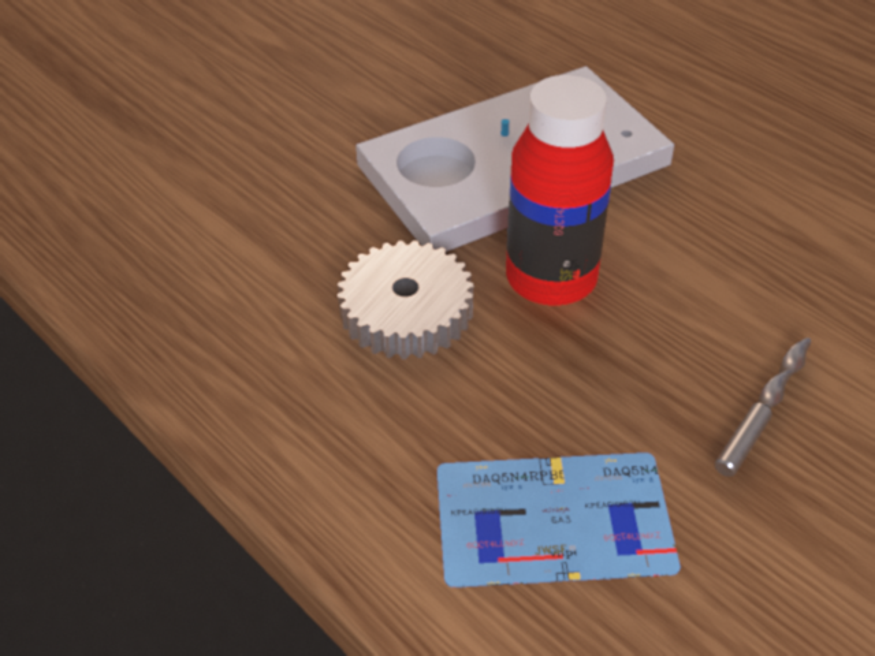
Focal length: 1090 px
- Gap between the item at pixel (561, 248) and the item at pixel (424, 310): 2 cm
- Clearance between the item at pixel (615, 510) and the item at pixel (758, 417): 2 cm
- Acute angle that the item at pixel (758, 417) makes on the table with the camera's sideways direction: 54°
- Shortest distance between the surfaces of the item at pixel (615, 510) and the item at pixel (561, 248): 8 cm
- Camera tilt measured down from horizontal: 47°
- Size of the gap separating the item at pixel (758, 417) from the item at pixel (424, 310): 12 cm
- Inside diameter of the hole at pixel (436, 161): 4 cm
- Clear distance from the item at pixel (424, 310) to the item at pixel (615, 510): 6 cm
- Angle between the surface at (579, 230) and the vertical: 0°
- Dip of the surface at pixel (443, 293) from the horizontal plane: 0°
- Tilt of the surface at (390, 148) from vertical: 90°
